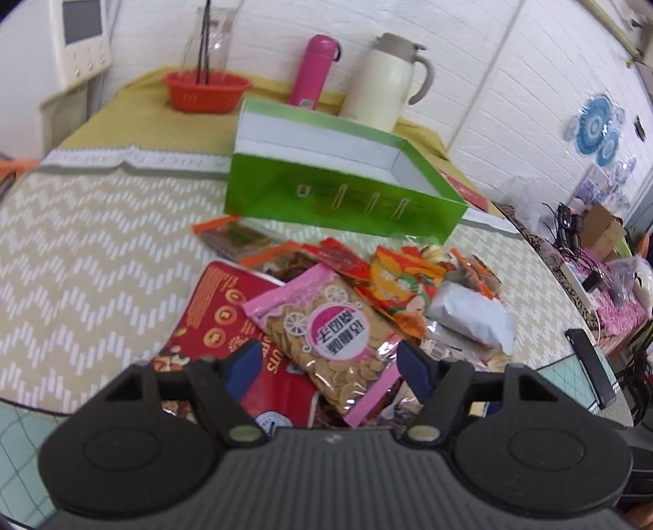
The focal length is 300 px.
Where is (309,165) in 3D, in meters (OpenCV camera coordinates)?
(-0.025, -0.097, 0.267)

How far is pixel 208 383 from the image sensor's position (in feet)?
0.260

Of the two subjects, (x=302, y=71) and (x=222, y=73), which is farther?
(x=302, y=71)

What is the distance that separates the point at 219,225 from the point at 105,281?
0.117 m

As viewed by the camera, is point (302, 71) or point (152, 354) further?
point (302, 71)

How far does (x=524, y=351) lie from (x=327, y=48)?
63.9 cm

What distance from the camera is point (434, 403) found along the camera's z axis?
0.071m

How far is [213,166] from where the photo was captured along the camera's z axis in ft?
1.128

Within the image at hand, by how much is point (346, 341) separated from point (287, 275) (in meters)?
0.067

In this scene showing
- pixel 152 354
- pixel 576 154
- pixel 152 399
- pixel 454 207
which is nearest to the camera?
pixel 152 399

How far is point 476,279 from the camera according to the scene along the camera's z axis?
0.297 meters

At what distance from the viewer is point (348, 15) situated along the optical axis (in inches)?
19.94

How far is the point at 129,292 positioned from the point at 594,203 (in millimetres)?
1867

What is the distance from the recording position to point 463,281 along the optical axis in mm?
310

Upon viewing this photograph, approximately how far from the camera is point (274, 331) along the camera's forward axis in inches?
7.23

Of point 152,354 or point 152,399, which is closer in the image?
point 152,399

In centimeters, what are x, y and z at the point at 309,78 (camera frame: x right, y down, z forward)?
(-5.6, -40.5, 54.6)

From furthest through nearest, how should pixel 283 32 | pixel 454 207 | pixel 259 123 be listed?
pixel 283 32 → pixel 259 123 → pixel 454 207

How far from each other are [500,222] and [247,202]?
520 millimetres

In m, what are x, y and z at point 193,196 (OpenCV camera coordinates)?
(-0.151, -0.079, 0.290)

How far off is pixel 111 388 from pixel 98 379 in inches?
4.34

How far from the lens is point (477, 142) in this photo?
83.2 cm

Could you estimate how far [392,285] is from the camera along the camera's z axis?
10.25 inches
